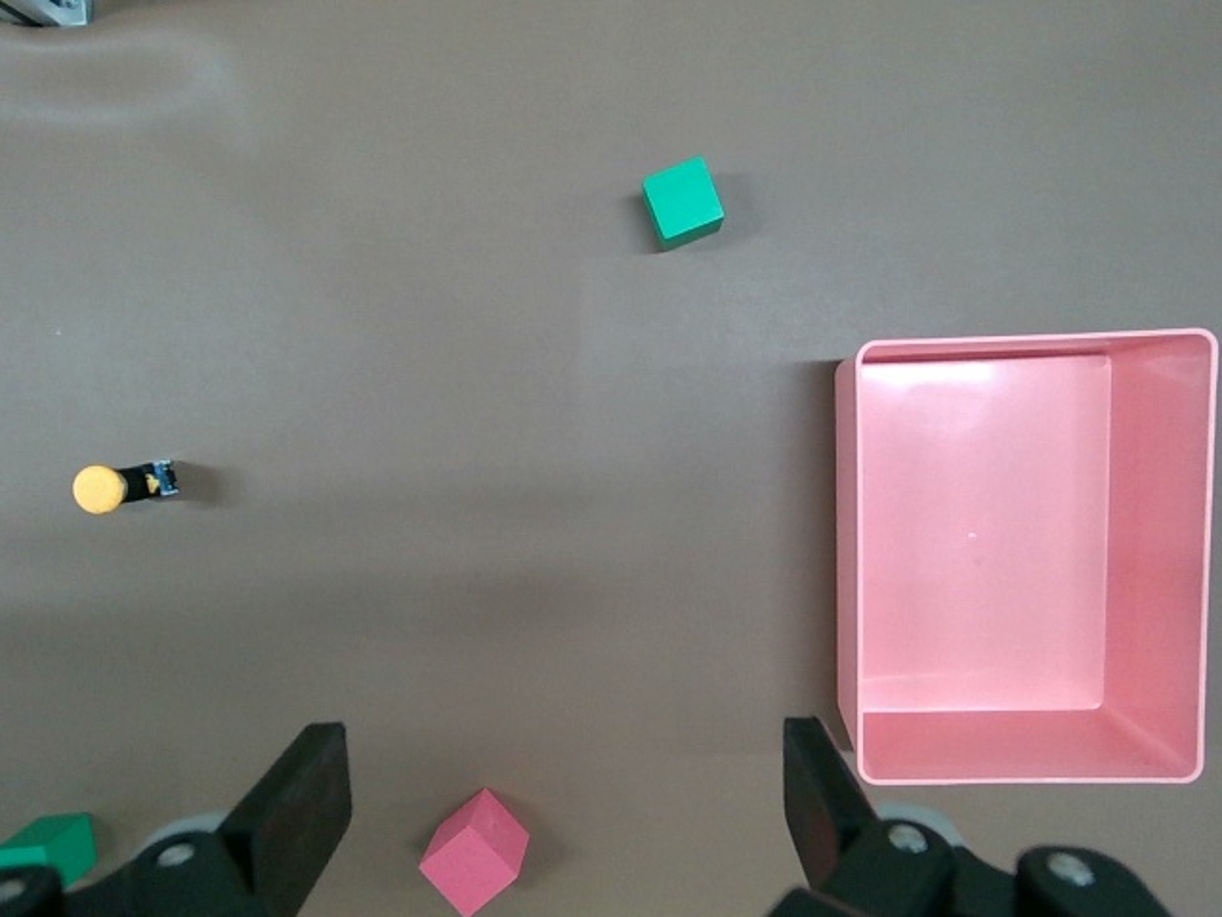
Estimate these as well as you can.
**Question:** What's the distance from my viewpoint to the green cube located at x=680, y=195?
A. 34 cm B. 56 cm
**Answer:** B. 56 cm

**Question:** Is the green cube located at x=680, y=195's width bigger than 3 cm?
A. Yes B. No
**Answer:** A. Yes

